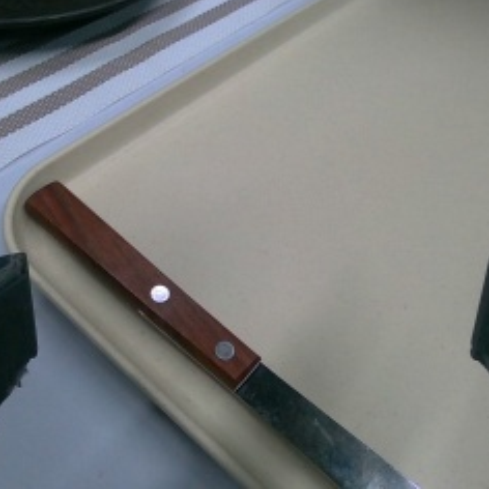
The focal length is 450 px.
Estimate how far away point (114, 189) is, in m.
0.181
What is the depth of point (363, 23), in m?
0.276
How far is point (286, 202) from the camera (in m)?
0.187
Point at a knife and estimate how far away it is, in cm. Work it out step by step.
Pixel: (189, 324)
Opposite edges: (202, 366), (231, 331)
Span in the image = √((231 − 202)² + (366 − 331)²) = 45 px
Physical span ≈ 1.4 cm
Depth = focal length × physical span ÷ span in the image = 450 × 1.4 ÷ 45 = 14.0 cm
